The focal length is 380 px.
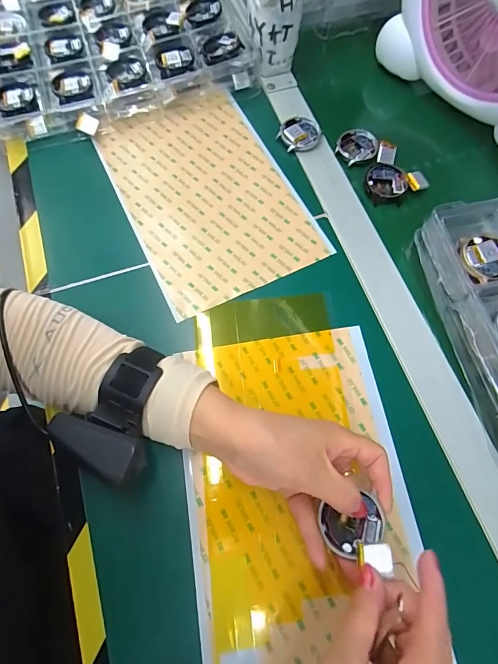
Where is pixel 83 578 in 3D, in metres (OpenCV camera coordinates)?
(-0.120, 0.180, 0.280)

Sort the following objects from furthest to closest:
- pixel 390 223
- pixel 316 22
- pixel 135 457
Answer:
1. pixel 316 22
2. pixel 390 223
3. pixel 135 457

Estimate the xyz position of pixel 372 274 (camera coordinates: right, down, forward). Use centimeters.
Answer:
(11.4, -5.3, 35.4)

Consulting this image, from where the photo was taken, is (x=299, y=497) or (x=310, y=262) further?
(x=310, y=262)

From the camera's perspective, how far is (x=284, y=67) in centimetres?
46.2

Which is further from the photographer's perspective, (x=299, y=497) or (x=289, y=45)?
(x=289, y=45)

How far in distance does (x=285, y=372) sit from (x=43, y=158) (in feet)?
1.150

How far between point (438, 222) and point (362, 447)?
210 millimetres

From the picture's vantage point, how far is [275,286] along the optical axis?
366 millimetres

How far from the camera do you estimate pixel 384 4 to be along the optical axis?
0.475 meters

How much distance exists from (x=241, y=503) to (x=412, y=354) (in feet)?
0.648

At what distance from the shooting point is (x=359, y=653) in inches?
7.76

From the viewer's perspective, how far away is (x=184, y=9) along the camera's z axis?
468 mm

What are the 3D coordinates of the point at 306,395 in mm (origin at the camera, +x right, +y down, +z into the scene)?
(49, 54, 328)

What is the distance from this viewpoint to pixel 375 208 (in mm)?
406

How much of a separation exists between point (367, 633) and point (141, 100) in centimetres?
50.6

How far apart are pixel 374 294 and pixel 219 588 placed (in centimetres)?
27.1

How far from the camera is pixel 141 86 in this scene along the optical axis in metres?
0.419

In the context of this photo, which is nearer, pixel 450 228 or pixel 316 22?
pixel 450 228

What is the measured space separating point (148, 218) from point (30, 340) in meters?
0.179

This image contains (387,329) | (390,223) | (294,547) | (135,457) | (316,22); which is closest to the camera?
(135,457)

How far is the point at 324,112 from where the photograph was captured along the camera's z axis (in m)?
0.570

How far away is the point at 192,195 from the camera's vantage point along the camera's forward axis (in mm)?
403
